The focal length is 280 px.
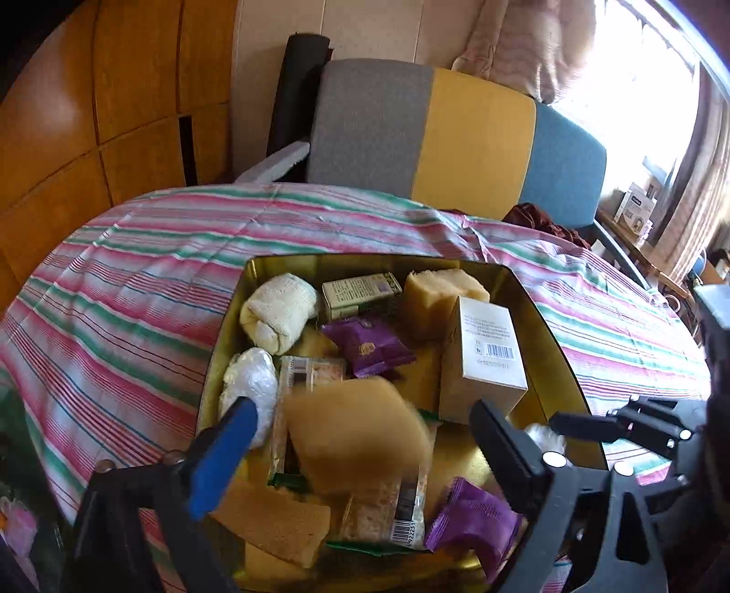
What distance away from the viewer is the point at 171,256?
32.0cm

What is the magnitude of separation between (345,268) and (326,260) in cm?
2.0

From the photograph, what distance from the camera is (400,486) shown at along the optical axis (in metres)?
0.14

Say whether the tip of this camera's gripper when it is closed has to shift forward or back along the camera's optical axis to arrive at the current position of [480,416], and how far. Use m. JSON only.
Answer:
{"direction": "back", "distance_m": 0.030}

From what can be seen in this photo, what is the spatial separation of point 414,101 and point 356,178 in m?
0.34

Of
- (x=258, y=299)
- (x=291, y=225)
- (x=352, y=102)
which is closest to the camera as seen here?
(x=258, y=299)

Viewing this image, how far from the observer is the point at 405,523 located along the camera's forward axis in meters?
0.12

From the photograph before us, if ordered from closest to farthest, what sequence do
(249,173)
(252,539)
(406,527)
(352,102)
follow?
(252,539) < (406,527) < (249,173) < (352,102)

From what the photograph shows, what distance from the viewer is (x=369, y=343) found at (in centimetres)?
21.7

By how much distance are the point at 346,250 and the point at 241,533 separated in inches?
12.81

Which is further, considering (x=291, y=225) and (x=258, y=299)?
(x=291, y=225)

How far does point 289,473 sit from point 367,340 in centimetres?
11.5

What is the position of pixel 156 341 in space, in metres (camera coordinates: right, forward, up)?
(-0.209, 0.227, -0.022)

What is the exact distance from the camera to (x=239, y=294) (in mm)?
217

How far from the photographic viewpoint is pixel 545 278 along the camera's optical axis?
368 millimetres

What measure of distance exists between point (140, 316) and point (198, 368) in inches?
4.64

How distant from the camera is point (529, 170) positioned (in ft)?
2.45

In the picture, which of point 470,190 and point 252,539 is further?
point 470,190

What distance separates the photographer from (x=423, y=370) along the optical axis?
0.797 ft

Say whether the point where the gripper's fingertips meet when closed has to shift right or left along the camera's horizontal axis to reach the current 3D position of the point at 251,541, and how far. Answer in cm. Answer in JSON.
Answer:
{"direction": "left", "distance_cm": 4.9}

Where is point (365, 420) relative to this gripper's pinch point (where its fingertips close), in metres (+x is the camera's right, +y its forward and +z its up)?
(0.002, 0.007, -0.017)

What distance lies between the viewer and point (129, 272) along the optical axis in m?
0.29

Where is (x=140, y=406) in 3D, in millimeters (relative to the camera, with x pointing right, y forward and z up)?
(-194, 179, -76)

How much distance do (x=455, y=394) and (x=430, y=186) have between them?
859 mm

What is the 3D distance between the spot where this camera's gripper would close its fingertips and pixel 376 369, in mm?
86

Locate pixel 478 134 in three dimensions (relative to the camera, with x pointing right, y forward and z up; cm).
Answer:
(38.1, 71.9, 61.0)

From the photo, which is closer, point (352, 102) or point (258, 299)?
point (258, 299)
